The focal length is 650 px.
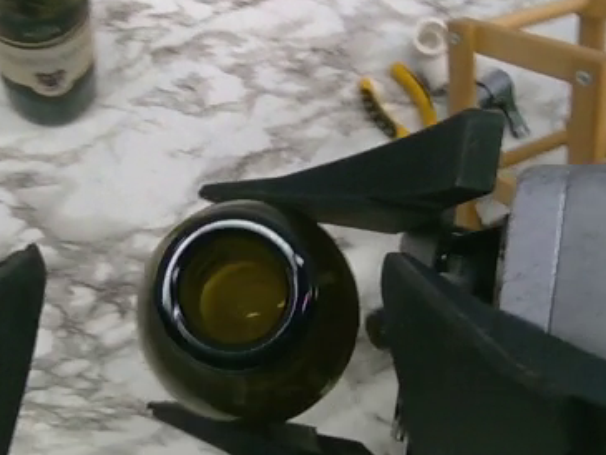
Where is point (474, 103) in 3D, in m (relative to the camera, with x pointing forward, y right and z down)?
(0.463, 0.119, -0.087)

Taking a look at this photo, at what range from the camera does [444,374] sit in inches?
4.39

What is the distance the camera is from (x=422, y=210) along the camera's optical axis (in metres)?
0.192

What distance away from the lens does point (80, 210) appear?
49.5cm

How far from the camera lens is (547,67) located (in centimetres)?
38.7

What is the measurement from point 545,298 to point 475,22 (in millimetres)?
361

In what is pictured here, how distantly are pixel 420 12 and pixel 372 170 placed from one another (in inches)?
19.48

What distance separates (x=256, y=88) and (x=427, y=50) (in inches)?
6.05

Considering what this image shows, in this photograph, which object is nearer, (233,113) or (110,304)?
(110,304)

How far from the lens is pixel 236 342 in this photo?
0.658 feet

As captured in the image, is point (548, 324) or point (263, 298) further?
point (263, 298)

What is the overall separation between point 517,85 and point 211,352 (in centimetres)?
53.4

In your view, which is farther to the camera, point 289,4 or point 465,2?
point 465,2

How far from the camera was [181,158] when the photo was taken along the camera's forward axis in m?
0.530

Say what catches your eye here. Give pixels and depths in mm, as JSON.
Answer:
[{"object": "airborne wine bottle", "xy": [244, 311], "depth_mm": 206}]

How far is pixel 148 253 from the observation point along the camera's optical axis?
19.67 inches

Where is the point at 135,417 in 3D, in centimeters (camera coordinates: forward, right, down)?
(46.2, -12.0, 13.5)

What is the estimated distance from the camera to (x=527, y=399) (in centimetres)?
8.1
